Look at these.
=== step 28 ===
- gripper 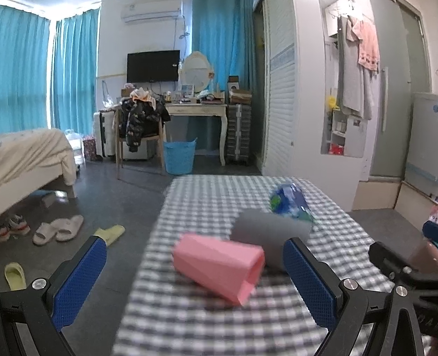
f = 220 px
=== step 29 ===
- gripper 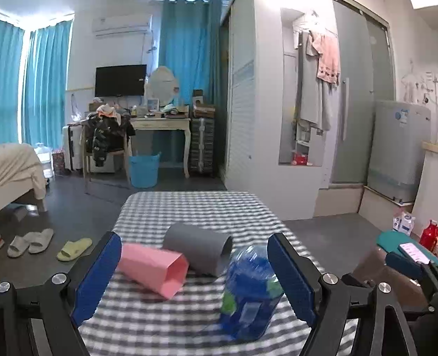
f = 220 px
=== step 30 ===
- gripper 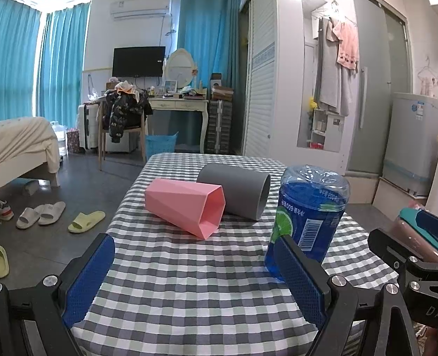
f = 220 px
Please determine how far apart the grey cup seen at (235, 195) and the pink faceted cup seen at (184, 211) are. 8.1 centimetres
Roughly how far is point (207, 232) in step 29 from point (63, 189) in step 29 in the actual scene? 222.9 centimetres
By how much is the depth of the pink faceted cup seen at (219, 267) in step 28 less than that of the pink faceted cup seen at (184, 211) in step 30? 4.0 centimetres
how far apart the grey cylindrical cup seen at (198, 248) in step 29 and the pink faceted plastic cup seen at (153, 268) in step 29 7.9 centimetres
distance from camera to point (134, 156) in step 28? 255.9 centimetres
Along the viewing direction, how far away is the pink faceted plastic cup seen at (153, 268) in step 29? 25.6 centimetres
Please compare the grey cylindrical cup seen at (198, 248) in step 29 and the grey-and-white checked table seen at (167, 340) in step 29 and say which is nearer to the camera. The grey-and-white checked table
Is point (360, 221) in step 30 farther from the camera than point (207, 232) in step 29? Yes
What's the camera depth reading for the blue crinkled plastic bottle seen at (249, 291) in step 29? 18.4 centimetres
